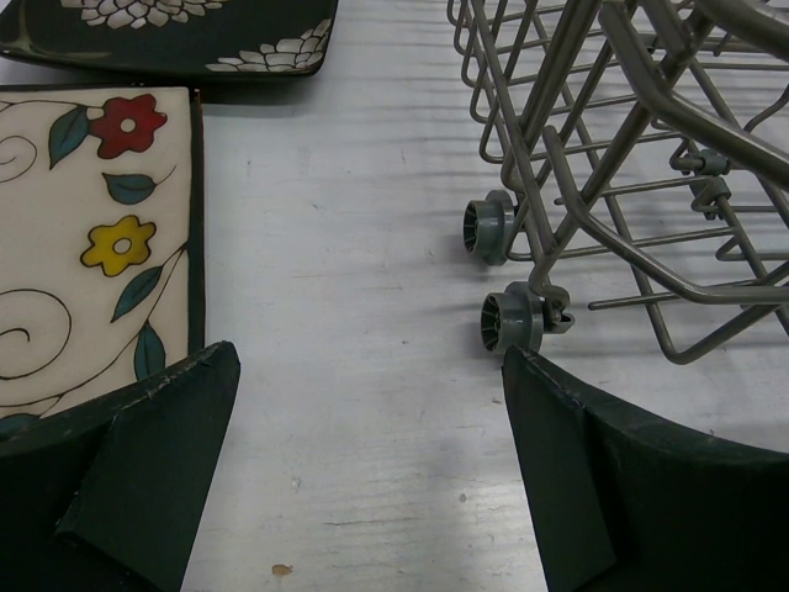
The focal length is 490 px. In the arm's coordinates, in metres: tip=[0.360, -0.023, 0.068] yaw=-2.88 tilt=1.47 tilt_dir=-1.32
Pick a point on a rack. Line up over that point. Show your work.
Rack: pixel (629, 70)
Where the gripper would land: (358, 421)
Gap right in the picture ≈ 0.053 m
Gap up in the picture ≈ 0.033 m
Picture right, in the arm's axes = (cos(yaw), sin(yaw)) = (cos(-2.88), sin(-2.88)) = (-0.966, -0.259)
Picture up, in the arm's axes = (-sin(yaw), cos(yaw)) = (0.259, -0.966)
Move = gap right × picture right + gap up × picture up = 0.053 × (-0.966, -0.259) + 0.033 × (0.259, -0.966) = (-0.043, -0.046) m
New position = tip + move = (0.360, -0.023) + (-0.043, -0.046) = (0.317, -0.069) m
Distance to move = √((-0.043)² + (-0.046)²) = 0.063 m
Lined up already (within 0.02 m)? 0.063 ≥ 0.02, so no
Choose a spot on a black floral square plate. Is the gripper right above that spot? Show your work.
Black floral square plate: pixel (181, 40)
Where the gripper would land: (358, 421)
Gap right in the picture ≈ -0.123 m
Gap up in the picture ≈ 0.241 m
Picture right, in the arm's axes = (cos(yaw), sin(yaw)) = (cos(-2.88), sin(-2.88)) = (-0.966, -0.259)
Picture up, in the arm's axes = (-sin(yaw), cos(yaw)) = (0.259, -0.966)
Move = gap right × picture right + gap up × picture up = -0.123 × (-0.966, -0.259) + 0.241 × (0.259, -0.966) = (0.181, -0.201) m
New position = tip + move = (0.360, -0.023) + (0.181, -0.201) = (0.541, -0.224) m
Distance to move = √(0.181² + (-0.201)²) = 0.270 m
Lined up (within 0.02 m)? 0.270 ≥ 0.02, so no
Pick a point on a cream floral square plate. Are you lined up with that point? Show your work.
Cream floral square plate: pixel (102, 302)
Where the gripper would land: (358, 421)
Gap right in the picture ≈ -0.112 m
Gap up in the picture ≈ 0.045 m
Picture right, in the arm's axes = (cos(yaw), sin(yaw)) = (cos(-2.88), sin(-2.88)) = (-0.966, -0.259)
Picture up, in the arm's axes = (-sin(yaw), cos(yaw)) = (0.259, -0.966)
Move = gap right × picture right + gap up × picture up = -0.112 × (-0.966, -0.259) + 0.045 × (0.259, -0.966) = (0.120, -0.014) m
New position = tip + move = (0.360, -0.023) + (0.120, -0.014) = (0.480, -0.037) m
Distance to move = √(0.120² + (-0.014)²) = 0.121 m
Lined up (within 0.02 m)? 0.121 ≥ 0.02, so no
